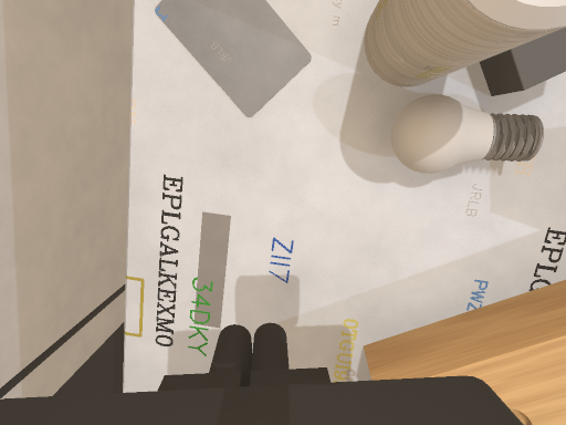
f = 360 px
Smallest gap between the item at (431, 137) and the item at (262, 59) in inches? approximately 2.4 inches
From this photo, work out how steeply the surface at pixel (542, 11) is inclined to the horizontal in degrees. approximately 43°
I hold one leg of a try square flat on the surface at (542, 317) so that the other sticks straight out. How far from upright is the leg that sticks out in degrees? approximately 90°
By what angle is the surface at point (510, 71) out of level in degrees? approximately 90°
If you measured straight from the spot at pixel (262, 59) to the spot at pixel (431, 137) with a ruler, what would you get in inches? approximately 4.3 inches
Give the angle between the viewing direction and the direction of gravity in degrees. approximately 14°
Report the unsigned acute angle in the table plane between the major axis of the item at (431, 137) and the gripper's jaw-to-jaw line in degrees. approximately 4°
